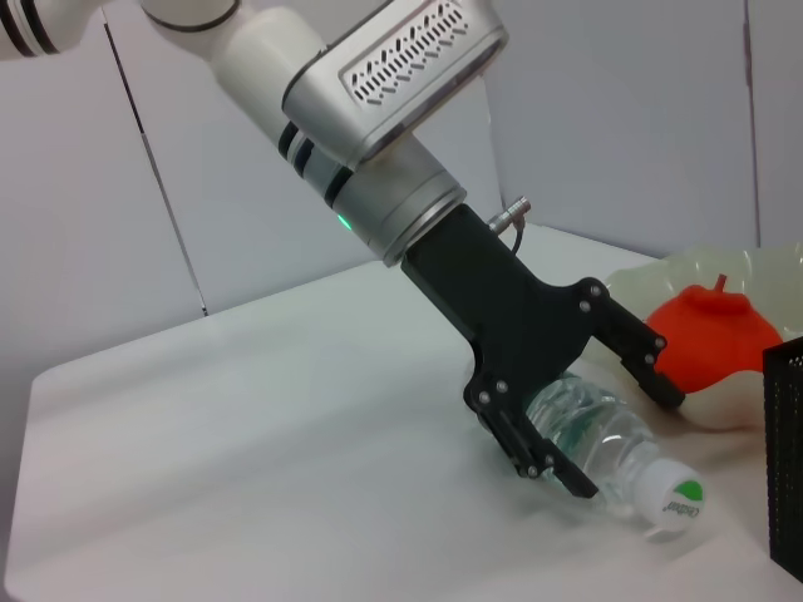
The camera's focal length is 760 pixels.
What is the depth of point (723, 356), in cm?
44.4
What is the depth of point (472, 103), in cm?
94.7
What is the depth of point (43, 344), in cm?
83.2
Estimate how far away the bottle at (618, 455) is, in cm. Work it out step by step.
True span ≈ 3.9 cm
Edge pixels: (593, 481), (646, 428)
Span in the image = √((646 − 593)² + (481 − 428)²) = 75 px
Distance = focal length × true span / span in the image = 760 × 3.9 / 75 = 39.5 cm
